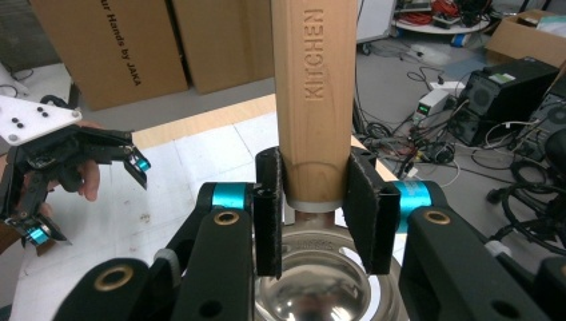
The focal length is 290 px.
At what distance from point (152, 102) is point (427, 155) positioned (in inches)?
65.38

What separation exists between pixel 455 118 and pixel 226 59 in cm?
137.9

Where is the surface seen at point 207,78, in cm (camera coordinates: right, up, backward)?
(-48.0, 53.4, -186.7)

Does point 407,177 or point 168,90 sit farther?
point 168,90

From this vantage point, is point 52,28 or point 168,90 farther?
point 168,90

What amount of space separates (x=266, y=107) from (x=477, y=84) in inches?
46.45

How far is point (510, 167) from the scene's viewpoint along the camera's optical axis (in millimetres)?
1371

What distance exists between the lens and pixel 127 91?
1810 mm

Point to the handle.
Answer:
(314, 94)

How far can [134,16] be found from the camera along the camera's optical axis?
157.1cm

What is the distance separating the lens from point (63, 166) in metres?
0.334

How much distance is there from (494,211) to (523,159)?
1.276ft

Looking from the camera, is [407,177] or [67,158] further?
[407,177]

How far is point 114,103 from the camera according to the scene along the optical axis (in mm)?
1825

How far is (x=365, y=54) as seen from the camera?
230.5 centimetres

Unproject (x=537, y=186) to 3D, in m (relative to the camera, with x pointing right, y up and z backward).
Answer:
(1.027, -0.102, -1.155)

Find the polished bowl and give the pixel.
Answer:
(321, 288)

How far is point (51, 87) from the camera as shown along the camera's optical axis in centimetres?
186.9

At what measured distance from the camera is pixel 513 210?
3.808 feet
